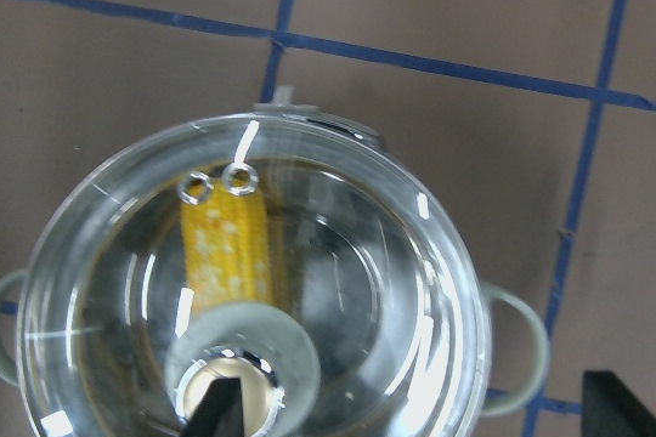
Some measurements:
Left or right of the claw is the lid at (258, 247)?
Left
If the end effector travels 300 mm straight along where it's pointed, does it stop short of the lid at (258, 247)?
No
